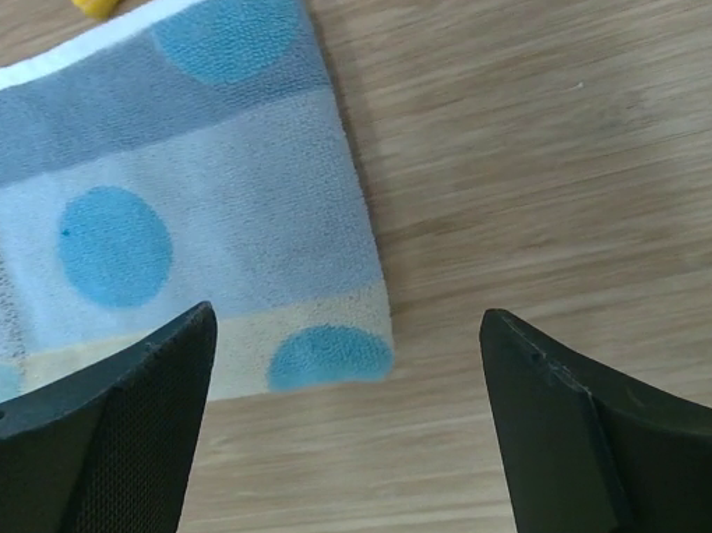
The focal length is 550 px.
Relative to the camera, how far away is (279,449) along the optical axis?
0.688 ft

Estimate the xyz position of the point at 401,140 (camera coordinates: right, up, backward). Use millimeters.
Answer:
(15, 41, -176)

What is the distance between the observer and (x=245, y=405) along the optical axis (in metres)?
0.210

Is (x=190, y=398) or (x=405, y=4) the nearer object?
(x=190, y=398)

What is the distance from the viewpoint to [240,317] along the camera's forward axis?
0.188 metres

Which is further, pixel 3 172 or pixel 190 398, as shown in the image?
pixel 3 172

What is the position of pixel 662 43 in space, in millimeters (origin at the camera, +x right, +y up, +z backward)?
(88, 64, -153)

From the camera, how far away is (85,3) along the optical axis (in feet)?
0.583

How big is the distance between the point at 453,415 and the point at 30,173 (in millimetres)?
169

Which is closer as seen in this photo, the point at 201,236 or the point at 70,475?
the point at 70,475

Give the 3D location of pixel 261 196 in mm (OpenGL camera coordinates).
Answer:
(-30, 22, -174)

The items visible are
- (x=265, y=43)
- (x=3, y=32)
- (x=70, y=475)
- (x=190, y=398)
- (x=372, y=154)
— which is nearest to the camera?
(x=70, y=475)

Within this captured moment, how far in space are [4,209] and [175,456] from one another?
12.9 centimetres

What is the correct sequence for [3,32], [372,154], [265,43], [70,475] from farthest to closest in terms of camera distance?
[3,32], [372,154], [265,43], [70,475]

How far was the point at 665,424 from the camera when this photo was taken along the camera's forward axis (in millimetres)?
70

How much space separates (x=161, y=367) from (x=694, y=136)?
6.14 inches

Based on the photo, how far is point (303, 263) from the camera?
17.9 cm

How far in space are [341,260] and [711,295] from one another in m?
0.114

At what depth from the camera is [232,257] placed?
0.185m

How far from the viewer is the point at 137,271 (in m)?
0.193

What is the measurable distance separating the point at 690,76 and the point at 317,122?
109mm

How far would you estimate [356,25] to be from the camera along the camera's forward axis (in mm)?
172

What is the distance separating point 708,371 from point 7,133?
245 millimetres
